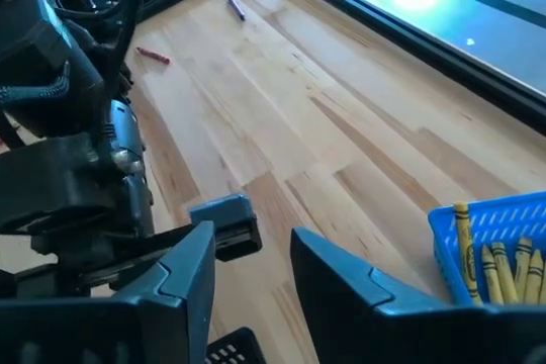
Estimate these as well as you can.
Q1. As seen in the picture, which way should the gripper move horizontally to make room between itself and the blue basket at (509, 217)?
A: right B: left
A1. B

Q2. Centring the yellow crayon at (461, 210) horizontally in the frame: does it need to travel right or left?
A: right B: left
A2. B

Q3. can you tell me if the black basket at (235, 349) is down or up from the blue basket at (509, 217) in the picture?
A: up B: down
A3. B

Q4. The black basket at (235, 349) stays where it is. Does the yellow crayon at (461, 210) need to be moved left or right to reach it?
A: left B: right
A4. A

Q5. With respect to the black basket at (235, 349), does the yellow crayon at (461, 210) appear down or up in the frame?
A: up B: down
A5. A

